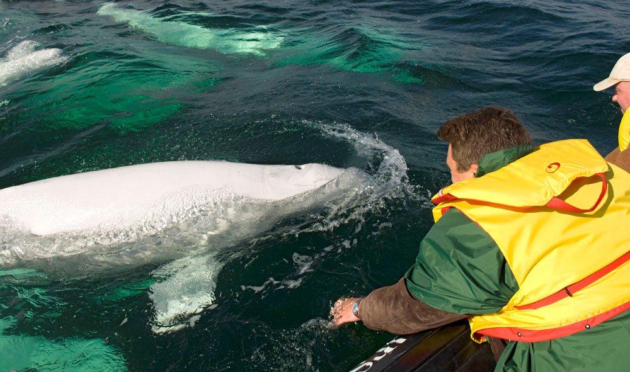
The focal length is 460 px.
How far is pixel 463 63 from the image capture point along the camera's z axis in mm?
12141

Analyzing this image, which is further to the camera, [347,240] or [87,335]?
[347,240]

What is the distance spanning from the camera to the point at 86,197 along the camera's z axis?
5781 millimetres

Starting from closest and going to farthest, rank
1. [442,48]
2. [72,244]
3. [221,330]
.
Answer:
[221,330]
[72,244]
[442,48]

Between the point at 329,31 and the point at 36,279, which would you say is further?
the point at 329,31

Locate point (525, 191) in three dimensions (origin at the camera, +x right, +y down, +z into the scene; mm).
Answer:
(1208, 29, 2629)

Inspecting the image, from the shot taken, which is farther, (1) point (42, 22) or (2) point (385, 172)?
(1) point (42, 22)

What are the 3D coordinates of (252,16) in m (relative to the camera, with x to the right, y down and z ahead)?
(-2.35, -6.44, 17.36)

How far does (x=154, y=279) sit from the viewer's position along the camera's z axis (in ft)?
19.0

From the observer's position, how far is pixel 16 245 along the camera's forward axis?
225 inches

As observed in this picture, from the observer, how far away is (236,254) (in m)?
5.98

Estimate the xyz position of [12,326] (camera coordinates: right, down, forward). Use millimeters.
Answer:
(-3380, 1572, 5129)

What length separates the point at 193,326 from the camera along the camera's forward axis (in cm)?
495

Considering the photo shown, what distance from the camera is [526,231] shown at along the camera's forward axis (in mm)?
2652

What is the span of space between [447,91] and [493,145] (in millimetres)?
7982

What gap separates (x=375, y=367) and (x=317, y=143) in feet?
17.6

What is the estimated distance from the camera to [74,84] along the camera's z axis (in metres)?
11.4

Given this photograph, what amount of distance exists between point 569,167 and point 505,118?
2.18 feet

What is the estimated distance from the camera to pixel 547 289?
2.64 meters

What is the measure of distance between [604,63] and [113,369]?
12.6m

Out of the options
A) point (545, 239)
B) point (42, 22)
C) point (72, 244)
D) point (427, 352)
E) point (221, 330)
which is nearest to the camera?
point (545, 239)

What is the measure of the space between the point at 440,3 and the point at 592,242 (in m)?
17.0

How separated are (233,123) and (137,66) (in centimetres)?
495
